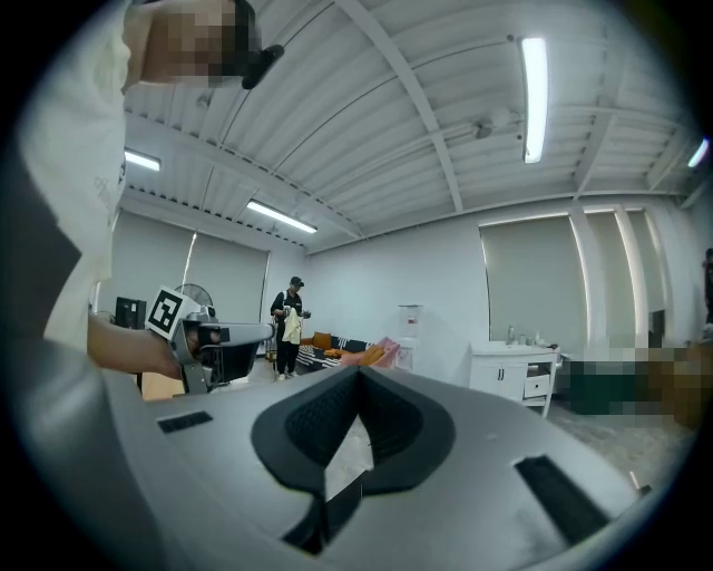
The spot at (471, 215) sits 2.28 metres from the camera.
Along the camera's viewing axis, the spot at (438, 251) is 2.55 metres out.
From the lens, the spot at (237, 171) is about 1.55 metres away.
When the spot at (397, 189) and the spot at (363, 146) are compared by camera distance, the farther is the spot at (397, 189).
